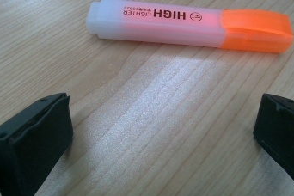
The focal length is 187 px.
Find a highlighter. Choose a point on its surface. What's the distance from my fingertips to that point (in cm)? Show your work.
Where the fingertips would meet: at (168, 113), depth ≈ 11.2 cm
Highlighter: at (190, 27), depth ≈ 10.5 cm
Forward = object depth - fingertip depth = 10.5 - 11.2 = -0.7 cm
Right of the fingertips ≈ 1.2 cm
Down from the fingertips ≈ -5.0 cm
Distance = sqrt(forward^2 + right^2 + down^2) = sqrt((-0.7)^2 + 1.2^2 + (-5.0)^2) = 5.2 cm
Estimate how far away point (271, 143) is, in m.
0.077
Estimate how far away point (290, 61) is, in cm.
11.3
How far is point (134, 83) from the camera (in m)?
0.105
